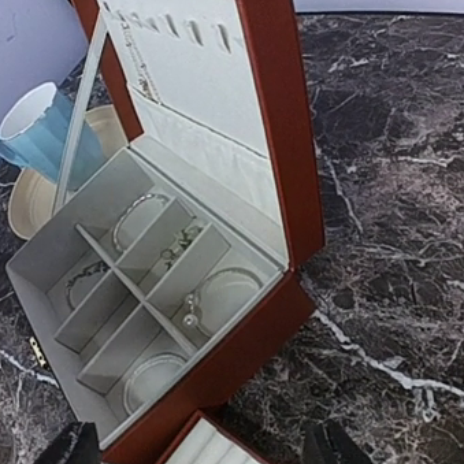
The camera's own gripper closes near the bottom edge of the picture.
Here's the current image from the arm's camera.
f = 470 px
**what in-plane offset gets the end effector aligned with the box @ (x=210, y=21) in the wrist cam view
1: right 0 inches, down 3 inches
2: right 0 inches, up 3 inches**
2: right 0 inches, up 3 inches

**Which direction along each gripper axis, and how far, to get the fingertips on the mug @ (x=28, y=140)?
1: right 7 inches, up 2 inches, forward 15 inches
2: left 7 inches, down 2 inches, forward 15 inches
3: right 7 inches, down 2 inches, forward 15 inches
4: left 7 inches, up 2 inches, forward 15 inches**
2: left 7 inches, down 2 inches, forward 15 inches

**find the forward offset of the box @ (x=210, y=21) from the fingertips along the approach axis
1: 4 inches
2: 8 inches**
2: 8 inches

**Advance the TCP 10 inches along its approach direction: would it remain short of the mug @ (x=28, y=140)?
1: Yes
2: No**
1: Yes

